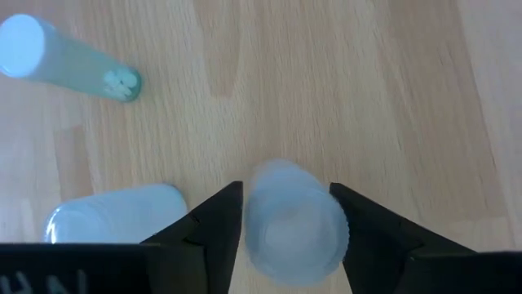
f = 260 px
**Question:** How long is a straight line from the fingertips to the green-tinted bottle near (70, 60)? Answer in cm. Round it. Leave out the unit.
**Answer:** 11

